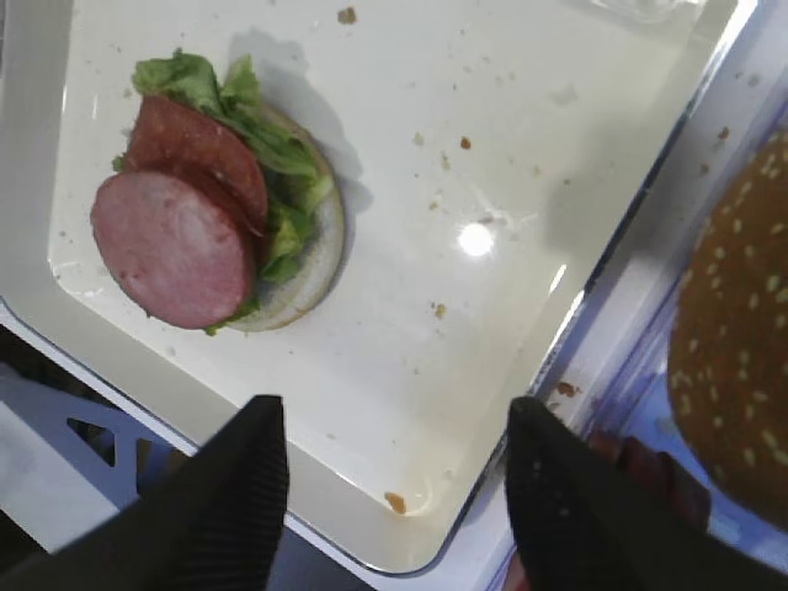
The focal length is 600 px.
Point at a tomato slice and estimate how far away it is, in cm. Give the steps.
Position in the image: (197, 148)
Edges: (135, 125), (267, 190)
Size in pixels = √((267 - 135)² + (190 - 125)²) = 147 px
Actual size ≈ 5.3 cm
Depth = focal length × actual size / size in pixels = 600 × 5.3 / 147 = 21.6 cm
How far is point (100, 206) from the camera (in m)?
0.21
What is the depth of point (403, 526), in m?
0.26
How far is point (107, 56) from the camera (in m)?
0.26
